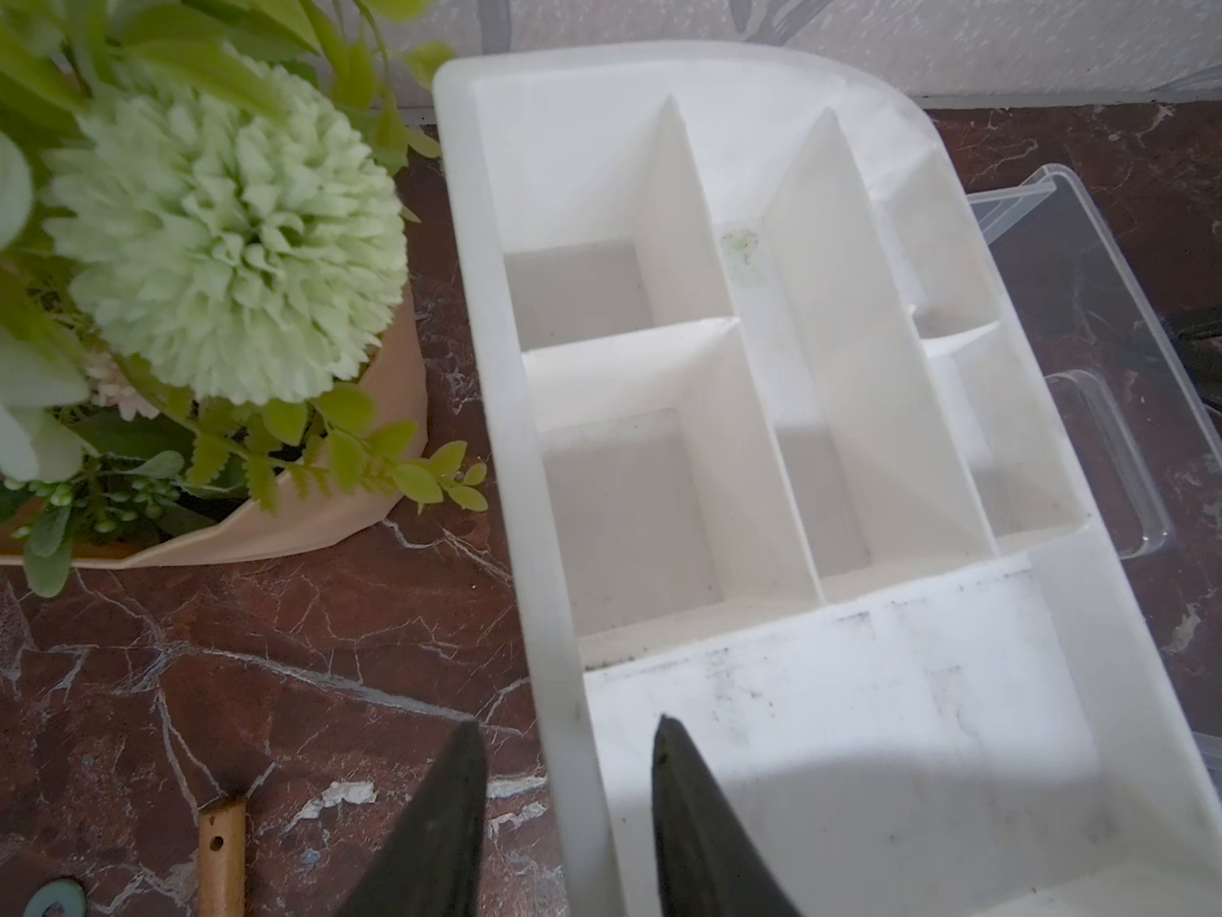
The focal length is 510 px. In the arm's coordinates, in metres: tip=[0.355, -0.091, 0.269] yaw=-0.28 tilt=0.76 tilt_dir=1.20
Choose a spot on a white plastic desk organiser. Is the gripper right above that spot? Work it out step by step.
White plastic desk organiser: at (829, 699)
Going straight down, the gripper lands at: (569, 746)
Gap right in the image ≈ 0.081 m
Gap up in the image ≈ -0.001 m
Image right, in the arm's axes = (cos(yaw), sin(yaw)) = (cos(-0.28), sin(-0.28)) = (0.961, -0.276)
Image up, in the arm's axes = (-sin(yaw), cos(yaw)) = (0.276, 0.961)
Move = gap right × image right + gap up × image up = 0.081 × (0.961, -0.276) + (-0.001) × (0.276, 0.961) = (0.078, -0.023) m
Goal = tip + move = (0.355, -0.091) + (0.078, -0.023) = (0.433, -0.114) m
Length of the move = √(0.078² + (-0.023)²) = 0.081 m
Lined up (within 0.02 m)? 0.081 ≥ 0.02, so no
